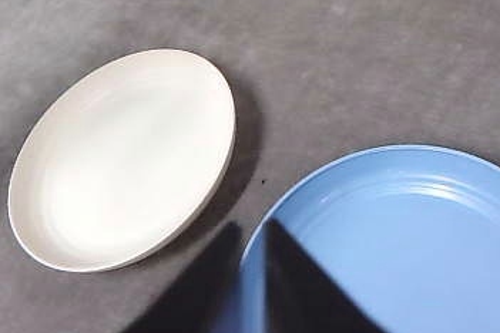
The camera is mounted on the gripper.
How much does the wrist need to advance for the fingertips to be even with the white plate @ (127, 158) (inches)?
Still 14.3 inches.
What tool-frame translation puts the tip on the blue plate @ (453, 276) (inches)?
The blue plate @ (453, 276) is 4.6 inches to the right, 6.5 inches down and 8.0 inches forward.
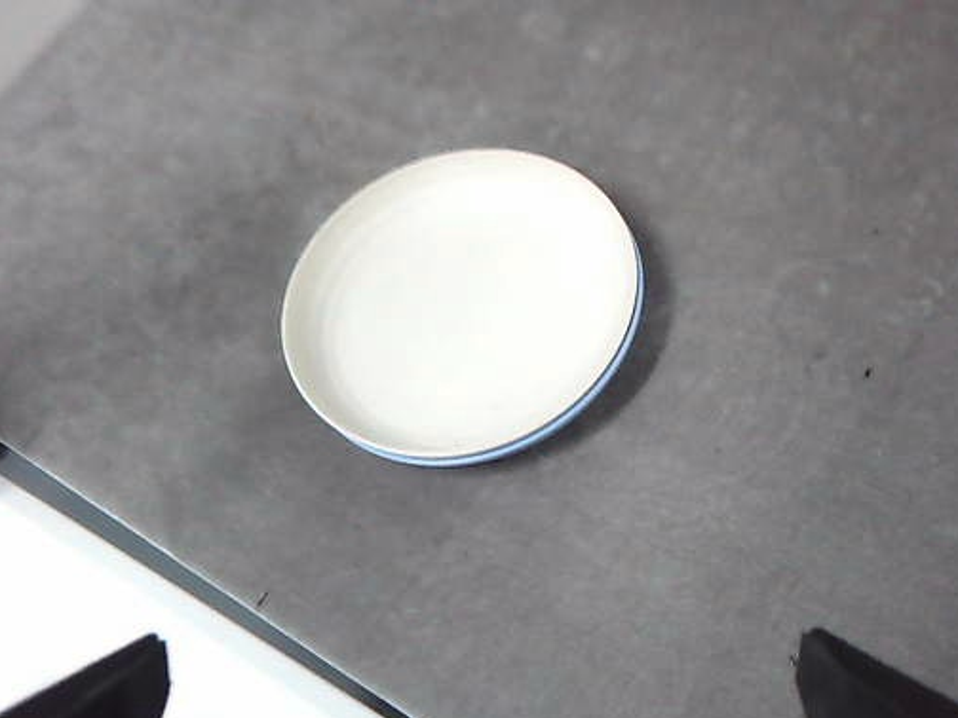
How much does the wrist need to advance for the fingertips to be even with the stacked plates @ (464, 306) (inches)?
Still 15.5 inches.
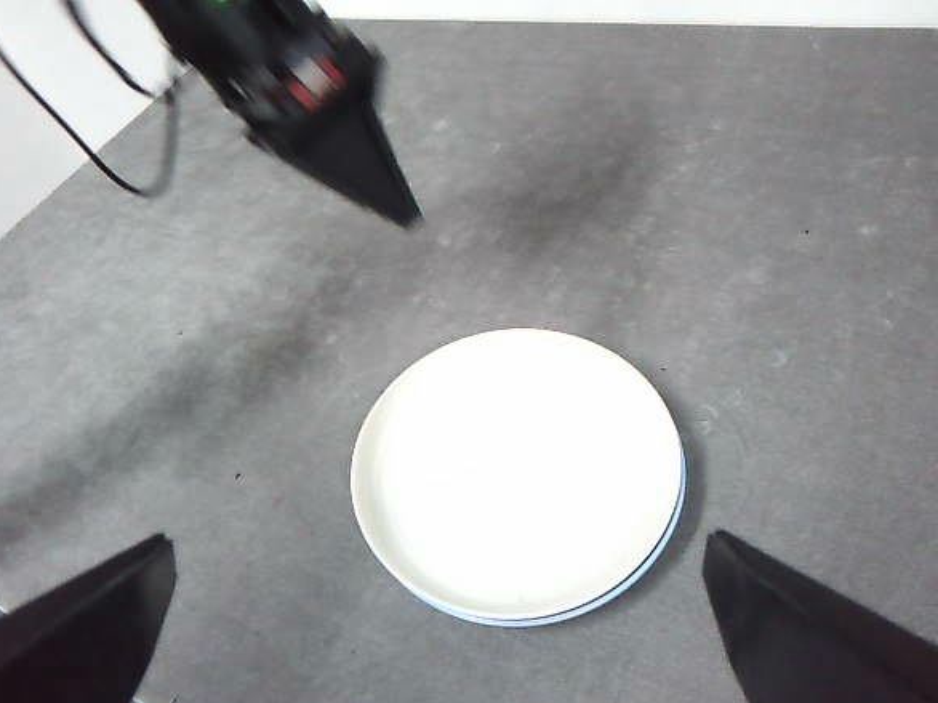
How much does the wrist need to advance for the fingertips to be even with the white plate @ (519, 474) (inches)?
Still 12.2 inches.
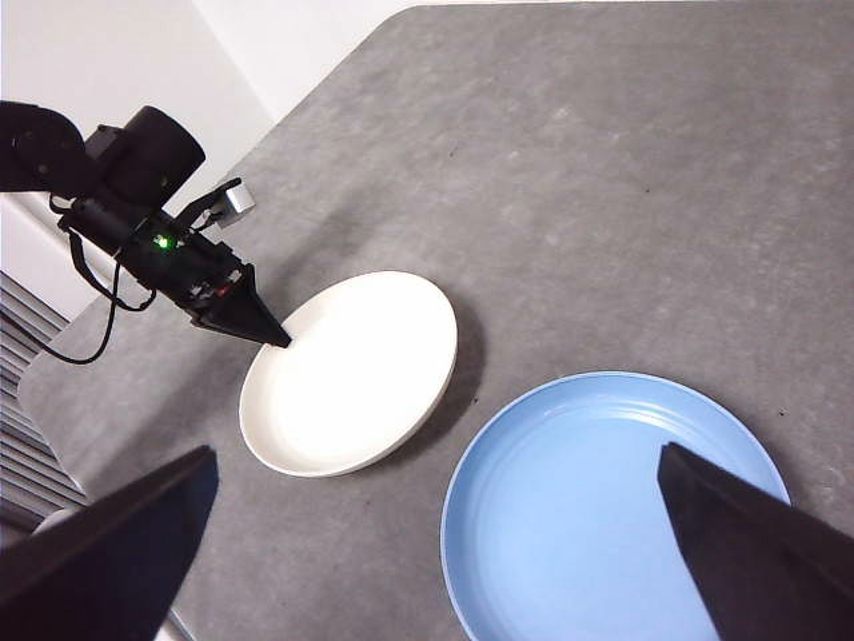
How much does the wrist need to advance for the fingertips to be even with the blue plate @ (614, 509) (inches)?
Still 7.8 inches.
